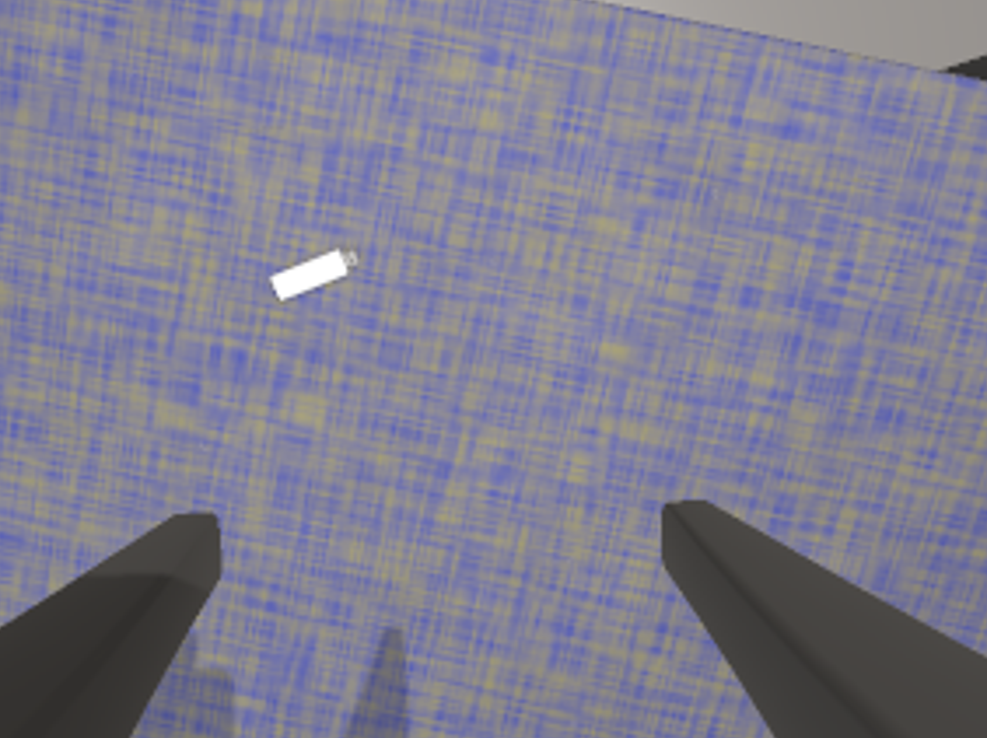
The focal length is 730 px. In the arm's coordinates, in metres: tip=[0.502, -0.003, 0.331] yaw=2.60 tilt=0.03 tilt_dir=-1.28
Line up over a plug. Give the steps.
Plug: pixel (313, 274)
Going straight down, the gripper lands at: (445, 325)
Error right in the picture: about -0.068 m
Error up in the picture: about 0.029 m
Picture right, in the arm's axes = (cos(yaw), sin(yaw)) = (cos(2.60), sin(2.60)) = (-0.857, 0.516)
Picture up, in the arm's axes = (-sin(yaw), cos(yaw)) = (-0.516, -0.857)
Move = error right * picture right + error up * picture up = -0.068 * (-0.857, 0.516) + 0.029 * (-0.516, -0.857) = (0.043, -0.060) m
Target = tip + move = (0.502, -0.003) + (0.043, -0.060) = (0.545, -0.063) m
Distance to move = sqrt(0.043^2 + (-0.060)^2) = 0.074 m
Lined up to begin with (within 0.02 m)? 0.074 >= 0.02, so no
